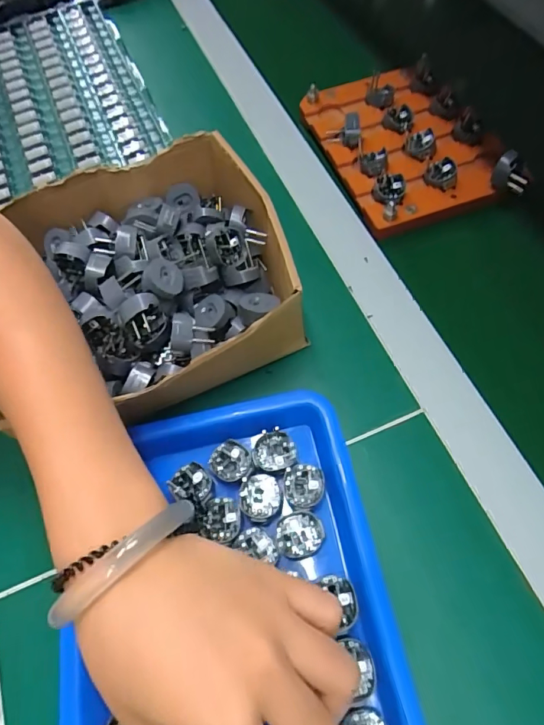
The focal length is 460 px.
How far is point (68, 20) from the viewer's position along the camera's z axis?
21.39 inches

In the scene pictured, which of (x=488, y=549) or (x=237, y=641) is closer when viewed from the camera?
(x=237, y=641)

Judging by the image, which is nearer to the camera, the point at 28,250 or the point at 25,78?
the point at 28,250

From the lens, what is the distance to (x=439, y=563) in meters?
0.29

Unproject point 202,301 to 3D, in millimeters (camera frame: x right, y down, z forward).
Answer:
(-50, -44, 330)

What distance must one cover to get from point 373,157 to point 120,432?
1.060 feet

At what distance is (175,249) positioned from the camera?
34.2 centimetres

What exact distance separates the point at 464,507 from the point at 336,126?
355 millimetres

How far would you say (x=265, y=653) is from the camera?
6.64 inches

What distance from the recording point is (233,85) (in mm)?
714

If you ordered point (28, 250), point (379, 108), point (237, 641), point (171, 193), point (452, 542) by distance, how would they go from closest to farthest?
1. point (237, 641)
2. point (28, 250)
3. point (452, 542)
4. point (171, 193)
5. point (379, 108)

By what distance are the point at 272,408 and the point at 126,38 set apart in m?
0.51

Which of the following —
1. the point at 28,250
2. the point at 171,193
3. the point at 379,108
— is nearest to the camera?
the point at 28,250

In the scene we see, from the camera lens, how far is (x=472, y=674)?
26.2 centimetres

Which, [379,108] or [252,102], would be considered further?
[252,102]

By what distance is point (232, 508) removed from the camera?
284 millimetres

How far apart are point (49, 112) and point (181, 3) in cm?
27.6

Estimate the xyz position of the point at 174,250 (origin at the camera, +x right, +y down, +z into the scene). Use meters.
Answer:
(-0.072, -0.083, 0.341)

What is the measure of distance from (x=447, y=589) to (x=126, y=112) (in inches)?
19.28

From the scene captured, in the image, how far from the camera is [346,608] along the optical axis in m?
0.25

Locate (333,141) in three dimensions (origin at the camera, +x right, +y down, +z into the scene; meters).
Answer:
(0.057, -0.207, 0.433)

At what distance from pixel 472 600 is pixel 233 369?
204 mm

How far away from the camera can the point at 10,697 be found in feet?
0.84
